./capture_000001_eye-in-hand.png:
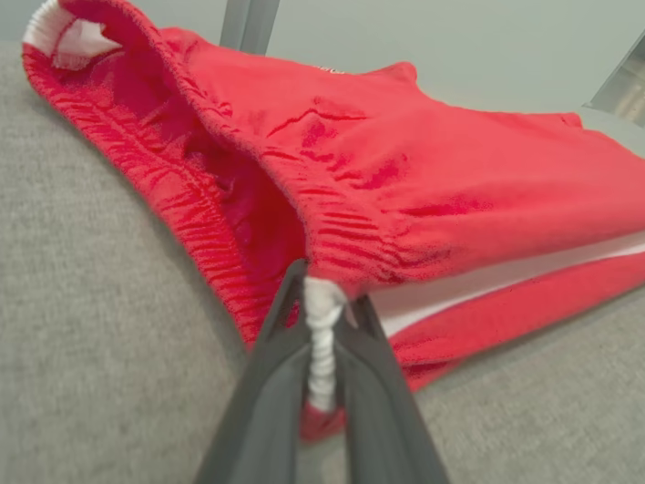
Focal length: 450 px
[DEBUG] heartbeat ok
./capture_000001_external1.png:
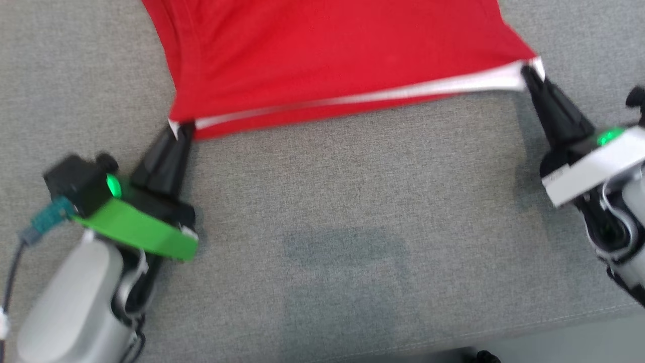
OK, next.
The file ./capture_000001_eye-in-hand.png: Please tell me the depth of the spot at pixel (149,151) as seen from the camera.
0.155 m.
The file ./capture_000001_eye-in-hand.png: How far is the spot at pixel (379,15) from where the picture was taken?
0.638 m.
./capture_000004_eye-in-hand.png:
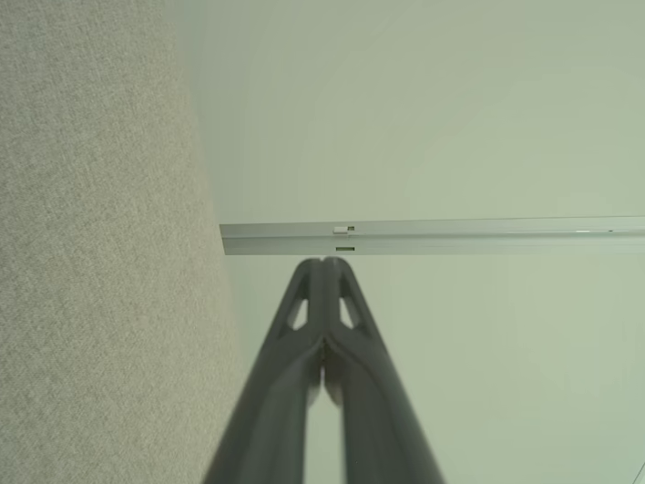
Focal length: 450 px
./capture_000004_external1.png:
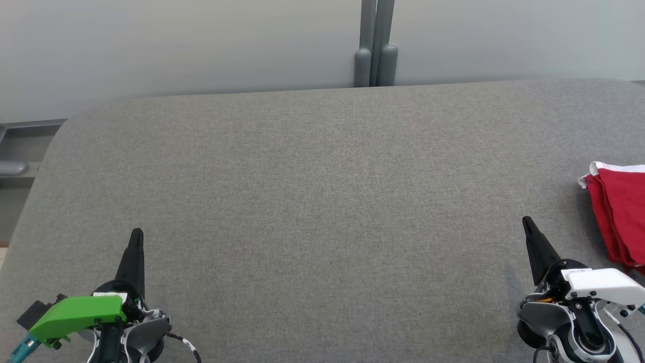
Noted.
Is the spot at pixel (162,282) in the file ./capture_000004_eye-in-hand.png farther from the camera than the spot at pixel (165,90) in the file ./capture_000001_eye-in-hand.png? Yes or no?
Yes.
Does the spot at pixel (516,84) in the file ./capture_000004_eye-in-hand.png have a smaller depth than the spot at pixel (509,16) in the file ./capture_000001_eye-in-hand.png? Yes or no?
Yes.
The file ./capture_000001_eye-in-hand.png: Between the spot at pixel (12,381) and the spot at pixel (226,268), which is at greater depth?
The spot at pixel (226,268).
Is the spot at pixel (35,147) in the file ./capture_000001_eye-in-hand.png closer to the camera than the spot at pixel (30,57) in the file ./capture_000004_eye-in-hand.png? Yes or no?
Yes.
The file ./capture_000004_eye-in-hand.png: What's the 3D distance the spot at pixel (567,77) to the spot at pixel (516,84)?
0.071 m.
